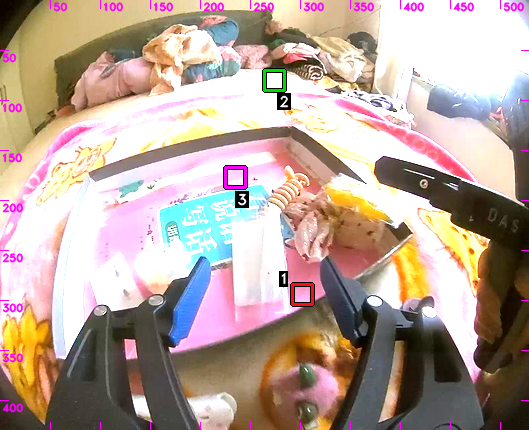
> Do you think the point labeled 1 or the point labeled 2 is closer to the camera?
The point labeled 1.
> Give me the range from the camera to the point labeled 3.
About 24.3 centimeters.
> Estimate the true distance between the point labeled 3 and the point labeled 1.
About 15.7 centimeters.
